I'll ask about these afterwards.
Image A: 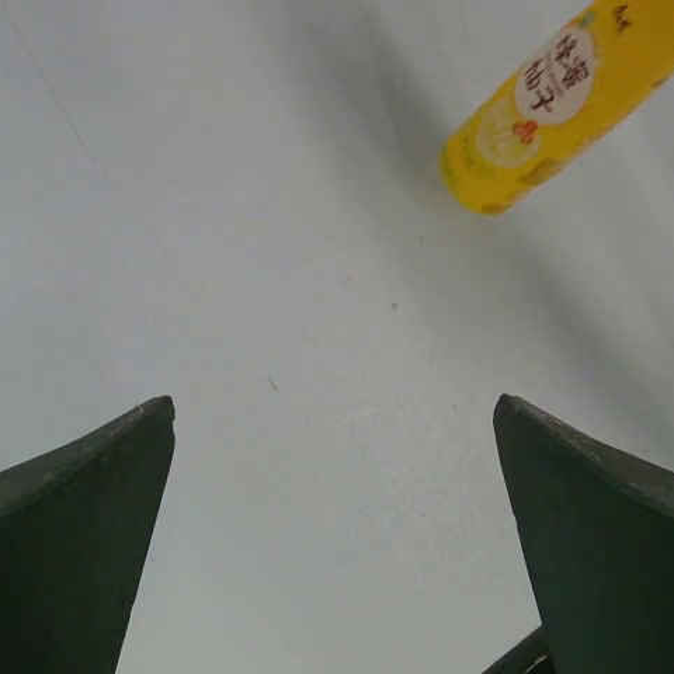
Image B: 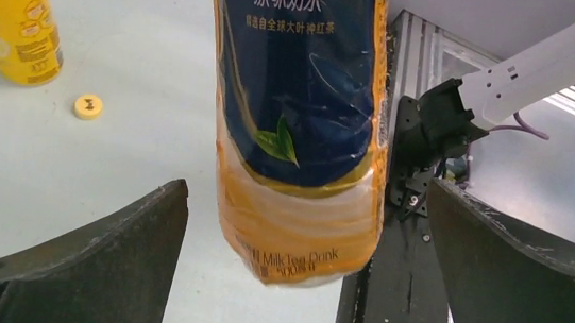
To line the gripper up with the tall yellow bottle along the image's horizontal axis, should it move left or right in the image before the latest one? Right.
